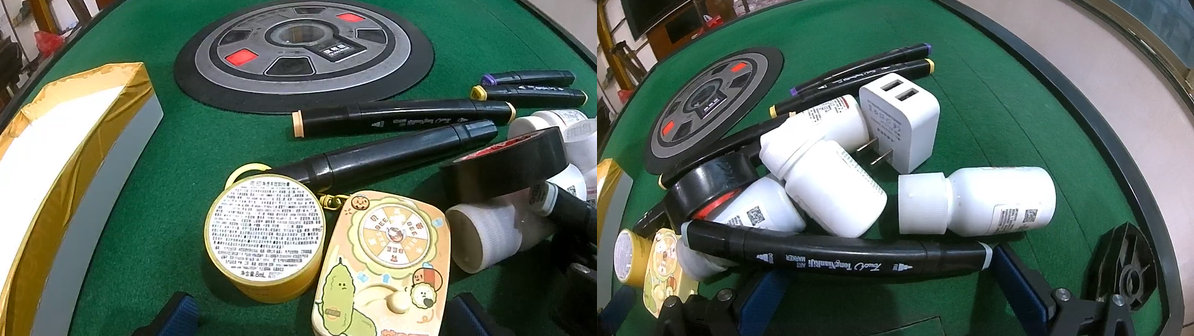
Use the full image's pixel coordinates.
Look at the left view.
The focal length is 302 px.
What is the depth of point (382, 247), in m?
0.10
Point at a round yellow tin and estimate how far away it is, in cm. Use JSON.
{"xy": [263, 234], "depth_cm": 9.3}
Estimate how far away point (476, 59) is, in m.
0.22
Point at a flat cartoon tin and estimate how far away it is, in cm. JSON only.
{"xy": [384, 276], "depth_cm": 9.9}
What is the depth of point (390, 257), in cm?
10.3
